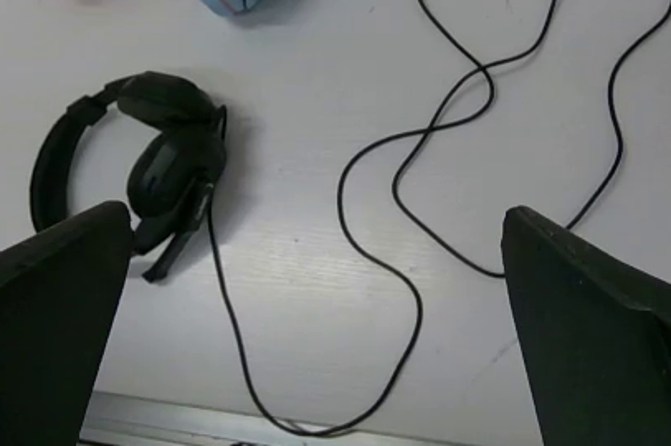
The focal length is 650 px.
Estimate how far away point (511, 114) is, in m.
0.507
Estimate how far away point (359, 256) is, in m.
0.513
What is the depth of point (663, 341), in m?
0.076
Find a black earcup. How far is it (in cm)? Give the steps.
Location: (164, 101)
Edges: (126, 84), (211, 121)
Apparent size = √((211 − 126)² + (121 − 84)²) = 93 px
True size ≈ 7.9 cm
Distance = focal length × true size / apparent size = 650 × 7.9 / 93 = 55.2 cm
